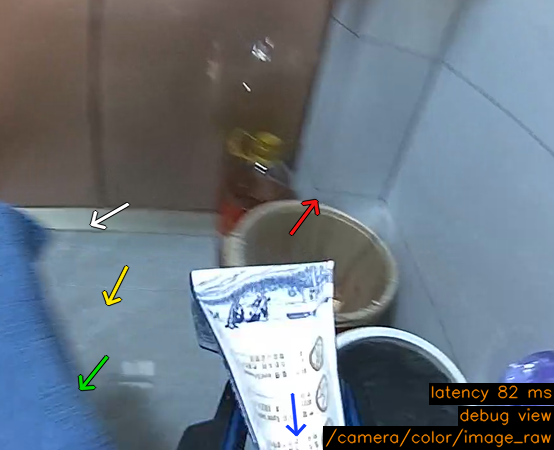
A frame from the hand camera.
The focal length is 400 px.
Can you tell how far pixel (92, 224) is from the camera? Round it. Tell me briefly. Pixel (92, 224) is at a depth of 37 inches.
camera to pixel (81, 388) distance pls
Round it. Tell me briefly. Pixel (81, 388) sits 9 inches from the camera.
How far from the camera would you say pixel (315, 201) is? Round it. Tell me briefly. The picture puts pixel (315, 201) at a depth of 30 inches.
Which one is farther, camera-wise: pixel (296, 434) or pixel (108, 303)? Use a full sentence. In this photo, of pixel (296, 434) and pixel (108, 303), the more distant one is pixel (108, 303).
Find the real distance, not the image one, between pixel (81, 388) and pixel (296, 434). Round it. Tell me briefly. The Euclidean distance from pixel (81, 388) to pixel (296, 434) measures 8 inches.
